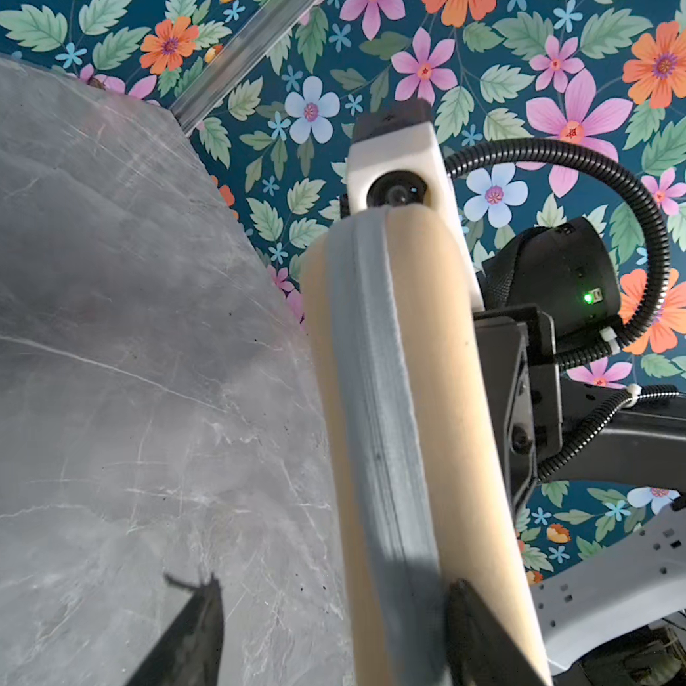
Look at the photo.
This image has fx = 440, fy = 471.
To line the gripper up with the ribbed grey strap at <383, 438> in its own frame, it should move 0.9cm to the right and 3.0cm up.
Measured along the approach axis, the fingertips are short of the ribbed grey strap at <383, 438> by 1.6cm.
